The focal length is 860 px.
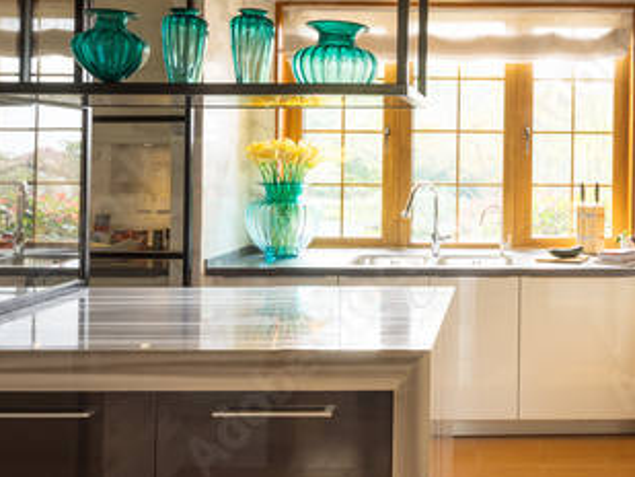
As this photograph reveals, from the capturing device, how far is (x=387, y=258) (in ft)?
14.2

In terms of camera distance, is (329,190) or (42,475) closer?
(42,475)

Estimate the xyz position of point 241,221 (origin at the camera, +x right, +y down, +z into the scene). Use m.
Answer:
(-0.35, -0.10, 4.66)

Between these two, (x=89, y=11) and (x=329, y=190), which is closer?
(x=89, y=11)

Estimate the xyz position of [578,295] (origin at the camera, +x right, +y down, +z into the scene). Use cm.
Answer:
(124, 27, 393)

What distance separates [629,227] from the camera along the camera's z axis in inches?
174

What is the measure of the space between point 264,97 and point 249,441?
36.2 inches

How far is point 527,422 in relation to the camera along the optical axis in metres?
4.17

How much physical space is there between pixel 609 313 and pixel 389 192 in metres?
1.39

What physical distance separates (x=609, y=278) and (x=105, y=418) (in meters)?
2.57

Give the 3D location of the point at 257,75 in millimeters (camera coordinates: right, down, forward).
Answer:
(-148, -457, 2441)

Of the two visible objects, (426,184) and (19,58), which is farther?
(426,184)

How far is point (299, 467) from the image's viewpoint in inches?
80.3

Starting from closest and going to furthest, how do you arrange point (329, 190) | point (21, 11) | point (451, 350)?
point (21, 11) < point (451, 350) < point (329, 190)

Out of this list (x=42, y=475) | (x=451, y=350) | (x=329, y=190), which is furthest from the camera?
(x=329, y=190)

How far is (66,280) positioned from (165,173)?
1.04 m

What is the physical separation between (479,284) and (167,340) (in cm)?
215

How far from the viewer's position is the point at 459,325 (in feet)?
13.2

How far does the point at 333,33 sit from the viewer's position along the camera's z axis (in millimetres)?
2415

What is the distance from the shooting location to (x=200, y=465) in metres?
2.08

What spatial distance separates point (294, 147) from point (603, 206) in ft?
5.27

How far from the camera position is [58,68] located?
2.80m

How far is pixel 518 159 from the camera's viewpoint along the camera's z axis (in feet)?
15.0
